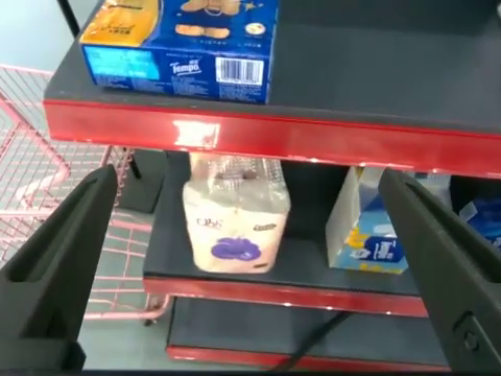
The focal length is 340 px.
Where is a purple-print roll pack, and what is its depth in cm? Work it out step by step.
Location: (236, 194)
Edges: (186, 212), (286, 217)
Apparent span = sqrt((286 - 186)^2 + (217 - 212)^2) = 100 px
Actual span ≈ 15.6 cm
Distance from the camera = focal length * actual span / apparent span = 340 * 15.6 / 100 = 53.0 cm
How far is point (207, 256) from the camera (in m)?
0.610
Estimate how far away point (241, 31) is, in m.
0.274
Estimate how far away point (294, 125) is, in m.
0.293
